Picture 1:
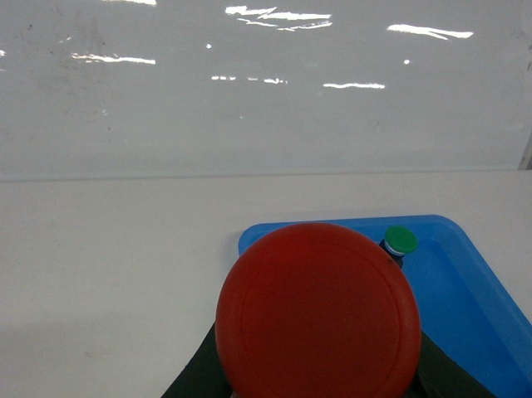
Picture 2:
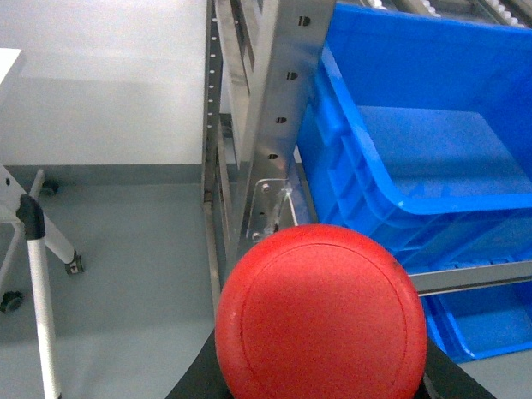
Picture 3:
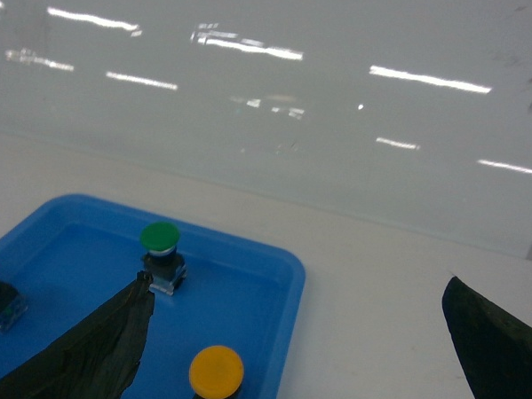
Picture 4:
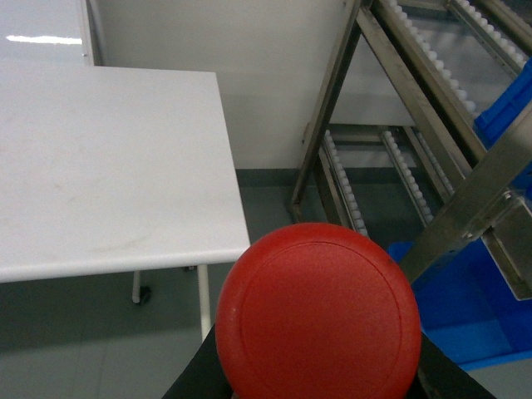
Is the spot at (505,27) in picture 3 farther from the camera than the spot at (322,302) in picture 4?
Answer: Yes.
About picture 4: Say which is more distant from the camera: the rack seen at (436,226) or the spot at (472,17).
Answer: The spot at (472,17).
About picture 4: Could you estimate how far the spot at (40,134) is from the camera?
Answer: 52.8 cm.
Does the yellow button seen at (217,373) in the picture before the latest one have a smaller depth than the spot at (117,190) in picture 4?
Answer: Yes.
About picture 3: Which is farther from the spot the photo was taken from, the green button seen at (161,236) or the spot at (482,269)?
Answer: The spot at (482,269).
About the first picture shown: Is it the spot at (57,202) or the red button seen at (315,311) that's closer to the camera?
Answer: The red button seen at (315,311).
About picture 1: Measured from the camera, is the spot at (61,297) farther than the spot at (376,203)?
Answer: No.
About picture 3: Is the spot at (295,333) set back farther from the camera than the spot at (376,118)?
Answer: No.
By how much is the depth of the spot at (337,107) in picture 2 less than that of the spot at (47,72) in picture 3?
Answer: 24.0 cm.
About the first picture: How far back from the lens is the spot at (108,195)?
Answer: 46.7 cm.
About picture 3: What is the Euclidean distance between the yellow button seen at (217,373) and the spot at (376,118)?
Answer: 38.7 cm.
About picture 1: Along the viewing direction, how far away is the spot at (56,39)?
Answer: 40.5 cm.
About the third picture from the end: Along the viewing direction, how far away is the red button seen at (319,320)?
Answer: 6.4 cm.
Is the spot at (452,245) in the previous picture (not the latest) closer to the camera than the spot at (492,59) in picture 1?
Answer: Yes.
